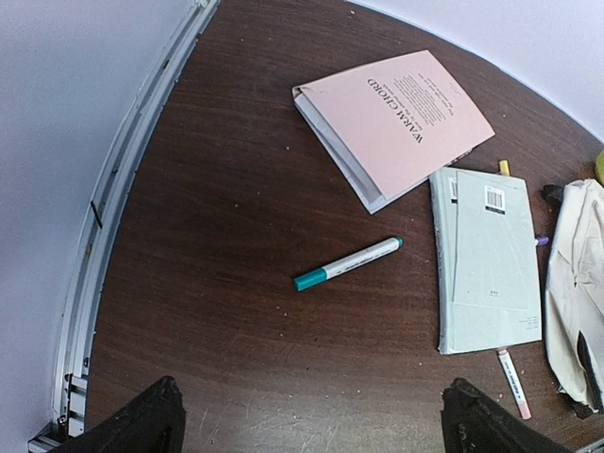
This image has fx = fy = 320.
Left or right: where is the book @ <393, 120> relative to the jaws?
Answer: right
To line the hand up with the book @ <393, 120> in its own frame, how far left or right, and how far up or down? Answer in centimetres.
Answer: right: 8.8 centimetres, up: 6.9 centimetres
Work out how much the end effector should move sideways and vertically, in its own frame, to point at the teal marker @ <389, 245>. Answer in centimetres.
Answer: right: 7.9 centimetres, down: 5.5 centimetres
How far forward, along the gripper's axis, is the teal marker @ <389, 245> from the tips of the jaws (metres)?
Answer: approximately 0.227 metres
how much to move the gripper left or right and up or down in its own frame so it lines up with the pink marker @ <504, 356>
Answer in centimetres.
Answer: right: 24.2 centimetres, down: 18.6 centimetres
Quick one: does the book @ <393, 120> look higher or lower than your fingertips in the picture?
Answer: higher
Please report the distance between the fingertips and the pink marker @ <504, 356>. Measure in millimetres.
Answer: approximately 353 millimetres
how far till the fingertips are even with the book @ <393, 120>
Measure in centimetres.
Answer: approximately 28.7 centimetres
